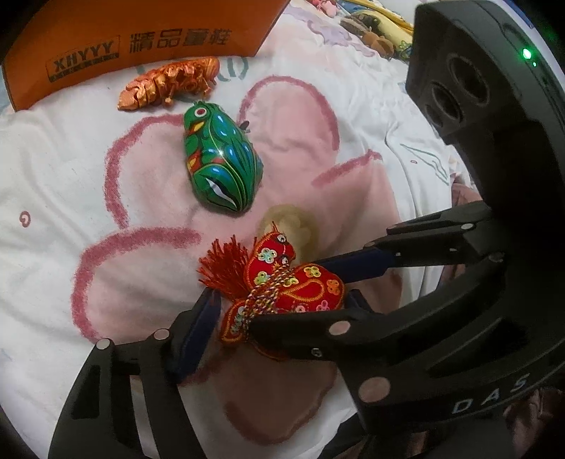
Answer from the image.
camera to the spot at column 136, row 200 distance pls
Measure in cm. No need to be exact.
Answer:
roughly 9 cm
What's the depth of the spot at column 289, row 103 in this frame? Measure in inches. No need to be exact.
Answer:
roughly 6 in
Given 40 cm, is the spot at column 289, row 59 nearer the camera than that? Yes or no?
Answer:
yes
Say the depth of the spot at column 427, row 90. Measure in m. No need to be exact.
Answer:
roughly 0.06 m
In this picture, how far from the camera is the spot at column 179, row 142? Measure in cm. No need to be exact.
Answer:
roughly 11 cm
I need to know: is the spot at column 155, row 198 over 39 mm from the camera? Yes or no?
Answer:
yes
